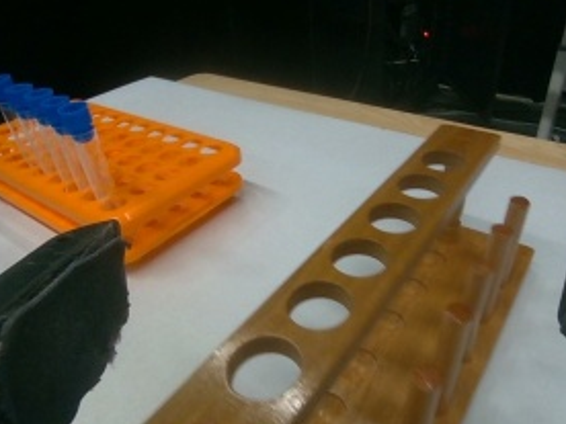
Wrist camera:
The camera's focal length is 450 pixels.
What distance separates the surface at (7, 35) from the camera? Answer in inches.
Estimated at 36.8 in.

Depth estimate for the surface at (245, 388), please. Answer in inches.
Roughly 8.9 in.

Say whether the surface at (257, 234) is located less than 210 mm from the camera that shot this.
no

